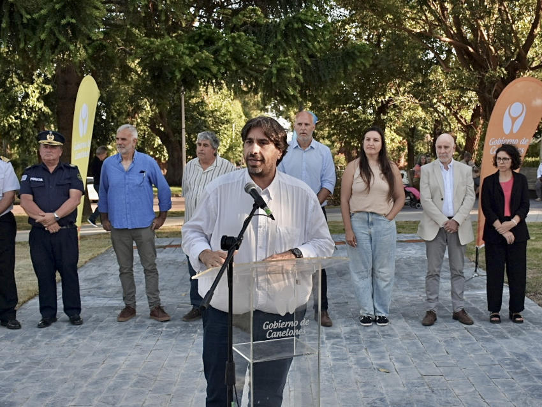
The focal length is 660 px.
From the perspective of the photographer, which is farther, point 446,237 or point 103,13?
point 103,13

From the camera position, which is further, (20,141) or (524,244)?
(20,141)

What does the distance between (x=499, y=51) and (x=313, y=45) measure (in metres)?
13.3

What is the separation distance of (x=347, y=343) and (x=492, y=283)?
189 centimetres

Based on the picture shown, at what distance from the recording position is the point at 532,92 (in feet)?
30.2

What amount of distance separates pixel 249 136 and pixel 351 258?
4264 millimetres

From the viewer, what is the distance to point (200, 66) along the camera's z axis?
43.2 feet

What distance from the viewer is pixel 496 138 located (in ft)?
30.9

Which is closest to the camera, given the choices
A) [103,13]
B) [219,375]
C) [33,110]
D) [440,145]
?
[219,375]

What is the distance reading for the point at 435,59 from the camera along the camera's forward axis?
1122 inches

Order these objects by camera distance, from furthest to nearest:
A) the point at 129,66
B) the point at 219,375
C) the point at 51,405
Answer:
the point at 129,66, the point at 51,405, the point at 219,375

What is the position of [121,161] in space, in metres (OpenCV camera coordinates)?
(-1.68, -0.47, 7.39)

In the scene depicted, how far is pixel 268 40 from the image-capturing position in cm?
1427

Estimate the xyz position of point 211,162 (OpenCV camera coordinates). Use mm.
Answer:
(-672, -456, 7422)

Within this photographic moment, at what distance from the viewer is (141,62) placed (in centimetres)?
1317

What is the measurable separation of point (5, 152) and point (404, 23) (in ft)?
74.9

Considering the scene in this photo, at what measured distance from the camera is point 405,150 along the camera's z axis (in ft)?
155

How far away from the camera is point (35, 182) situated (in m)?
7.15

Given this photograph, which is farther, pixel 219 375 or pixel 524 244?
pixel 524 244

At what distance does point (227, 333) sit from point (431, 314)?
14.3 ft

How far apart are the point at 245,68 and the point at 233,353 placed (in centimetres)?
1137

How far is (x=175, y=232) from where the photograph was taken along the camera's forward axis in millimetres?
16000

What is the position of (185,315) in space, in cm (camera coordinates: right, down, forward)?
(-98, 128, 753)
